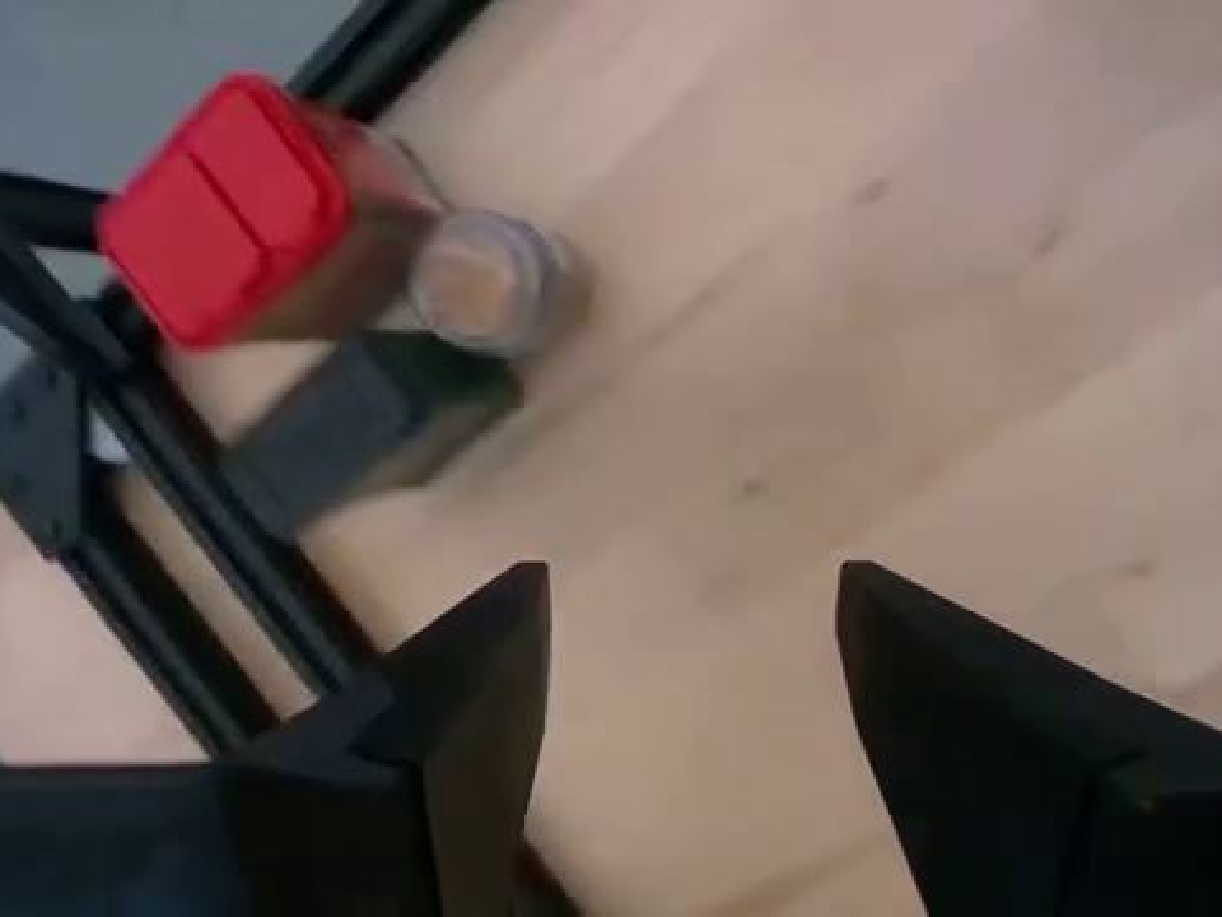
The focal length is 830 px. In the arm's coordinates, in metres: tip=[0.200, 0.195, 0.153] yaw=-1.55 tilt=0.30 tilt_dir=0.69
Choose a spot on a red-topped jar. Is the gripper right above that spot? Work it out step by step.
Red-topped jar: at (263, 225)
Spot straight below the gripper: (741, 470)
Gap right in the image ≈ -0.113 m
Gap up in the image ≈ 0.068 m
Image right, in the arm's axes = (cos(yaw), sin(yaw)) = (cos(-1.55), sin(-1.55)) = (0.021, -1.000)
Image up, in the arm's axes = (-sin(yaw), cos(yaw)) = (1.000, 0.021)
Move = gap right × image right + gap up × image up = -0.113 × (0.021, -1.000) + 0.068 × (1.000, 0.021) = (0.066, 0.114) m
Goal = tip + move = (0.200, 0.195) + (0.066, 0.114) = (0.266, 0.309) m
Length of the move = √(0.066² + 0.114²) = 0.132 m
Lined up (within 0.02 m)? 0.132 ≥ 0.02, so no
